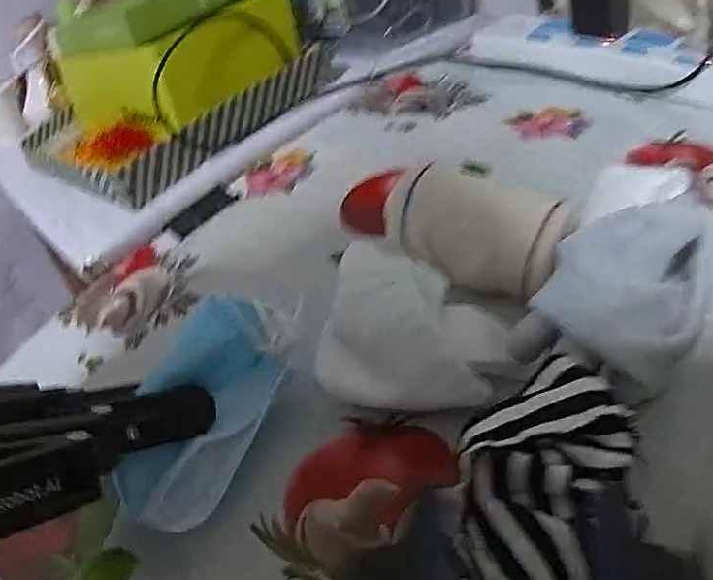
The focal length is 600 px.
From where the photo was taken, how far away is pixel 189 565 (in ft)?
0.650

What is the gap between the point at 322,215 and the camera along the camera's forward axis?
1.134 ft

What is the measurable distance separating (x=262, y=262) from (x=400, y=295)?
0.136 meters

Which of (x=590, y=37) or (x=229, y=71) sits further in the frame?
(x=229, y=71)

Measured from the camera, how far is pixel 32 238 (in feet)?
3.311

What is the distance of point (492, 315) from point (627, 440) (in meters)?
0.103

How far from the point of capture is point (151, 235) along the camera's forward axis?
40.5cm

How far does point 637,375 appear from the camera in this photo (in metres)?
0.166

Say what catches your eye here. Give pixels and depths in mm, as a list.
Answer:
- striped sock [546,476]: 140 mm
- blue mask [239,366]: 223 mm

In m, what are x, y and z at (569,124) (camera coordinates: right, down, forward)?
(0.135, -0.112, 0.365)

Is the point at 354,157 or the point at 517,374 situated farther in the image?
the point at 354,157

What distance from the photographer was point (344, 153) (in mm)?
399

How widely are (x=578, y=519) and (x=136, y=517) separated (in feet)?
0.496

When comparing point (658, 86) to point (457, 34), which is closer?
point (658, 86)

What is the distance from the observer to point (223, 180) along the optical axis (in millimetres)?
442

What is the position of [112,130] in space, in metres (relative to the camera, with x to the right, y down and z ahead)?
(-0.251, -0.159, 0.550)

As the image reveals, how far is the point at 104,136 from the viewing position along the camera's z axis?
54.9cm

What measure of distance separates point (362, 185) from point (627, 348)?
8.89 inches
